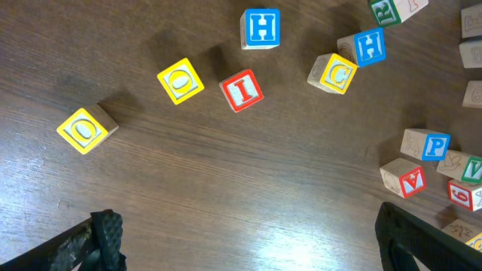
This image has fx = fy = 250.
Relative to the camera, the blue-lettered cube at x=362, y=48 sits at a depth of 23cm.
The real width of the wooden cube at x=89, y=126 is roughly 4cm.
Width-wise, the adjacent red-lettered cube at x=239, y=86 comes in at 3cm.
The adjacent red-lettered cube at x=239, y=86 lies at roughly 22cm from the camera.
